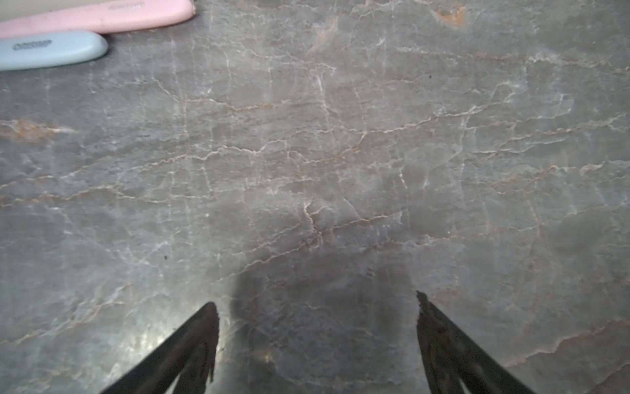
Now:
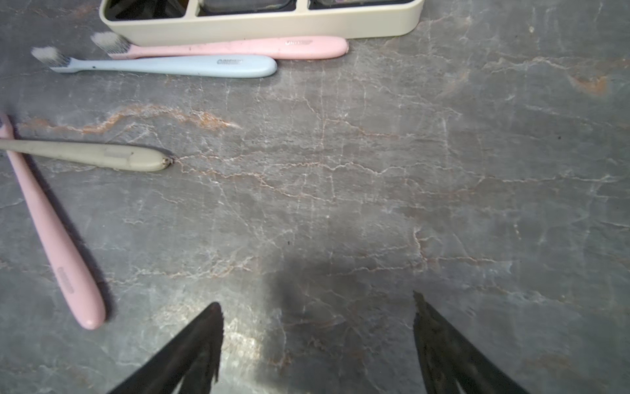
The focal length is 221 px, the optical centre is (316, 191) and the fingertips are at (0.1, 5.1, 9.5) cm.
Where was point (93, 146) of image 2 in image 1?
out of view
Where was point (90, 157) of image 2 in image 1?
out of view
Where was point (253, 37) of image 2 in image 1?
[62, 7]
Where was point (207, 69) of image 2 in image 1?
[3, 60]
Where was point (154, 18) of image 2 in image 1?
out of view
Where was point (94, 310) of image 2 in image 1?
out of view
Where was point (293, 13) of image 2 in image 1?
out of view
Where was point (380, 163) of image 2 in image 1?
[257, 140]
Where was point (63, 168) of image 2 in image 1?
out of view
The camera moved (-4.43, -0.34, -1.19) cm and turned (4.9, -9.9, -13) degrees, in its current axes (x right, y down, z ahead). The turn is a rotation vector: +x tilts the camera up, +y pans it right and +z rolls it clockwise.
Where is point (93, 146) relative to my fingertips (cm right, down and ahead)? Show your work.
Same point in image 1: out of view, so can't triangulate
Depth by eye ≈ 15.0 cm
Right of the camera ≈ -15.2 cm
Down from the camera ≈ -2.8 cm
Offset = (right, down, depth) - fingertips = (-15.2, -2.8, 15.0) - (0.1, 5.1, 9.5) = (-15.3, -7.9, 5.5) cm
Between the fingers? no
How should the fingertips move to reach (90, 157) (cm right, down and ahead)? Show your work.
Same point in image 1: out of view, so can't triangulate
Depth by eye ≈ 15.0 cm
Right of the camera ≈ -15.4 cm
Down from the camera ≈ -2.1 cm
Offset = (right, down, depth) - fingertips = (-15.4, -2.1, 15.0) - (0.1, 5.1, 9.5) = (-15.5, -7.2, 5.5) cm
Between the fingers? no
